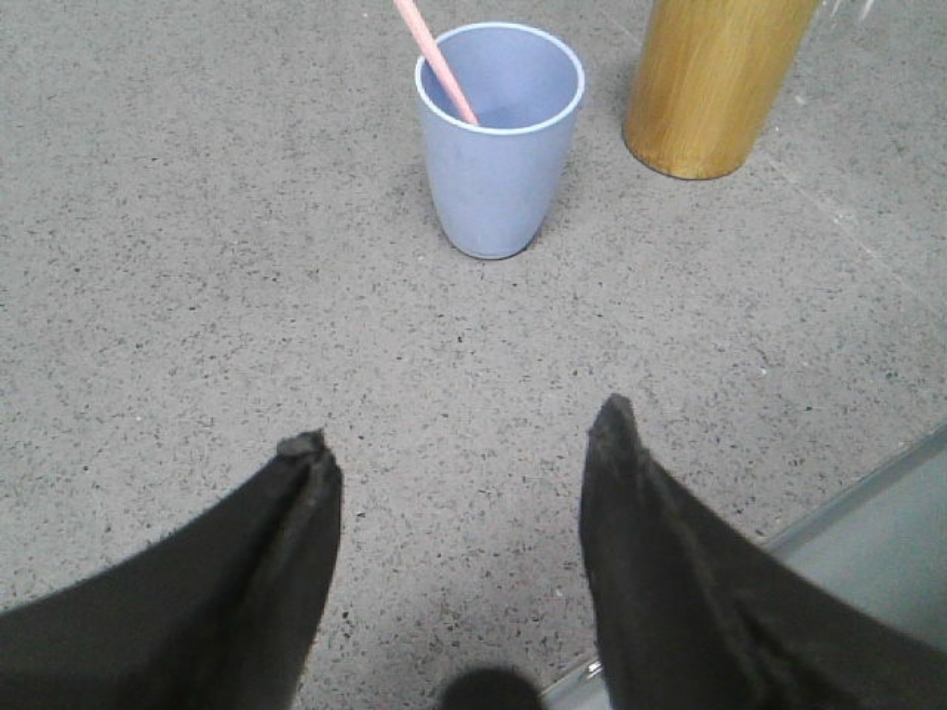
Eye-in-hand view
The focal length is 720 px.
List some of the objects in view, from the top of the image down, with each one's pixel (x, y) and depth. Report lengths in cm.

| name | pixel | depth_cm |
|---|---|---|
| pink straw | [429, 49] | 33.4 |
| gold cylinder | [709, 76] | 38.9 |
| light blue cup | [493, 184] | 34.3 |

